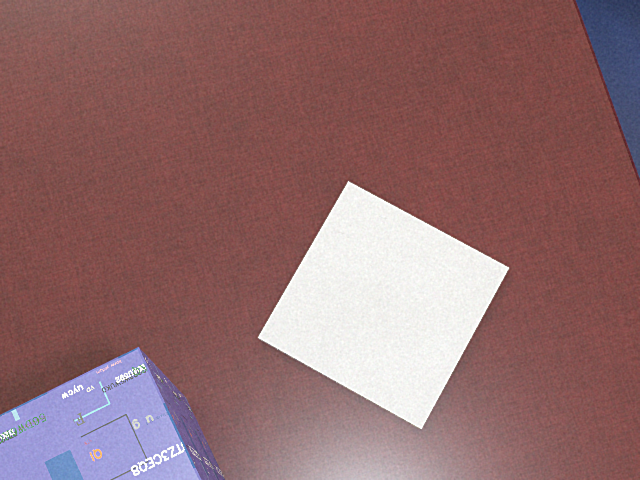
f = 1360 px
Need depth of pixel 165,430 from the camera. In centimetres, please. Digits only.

51.5

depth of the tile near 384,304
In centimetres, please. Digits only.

69.0

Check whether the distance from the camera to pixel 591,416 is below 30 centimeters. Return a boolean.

False

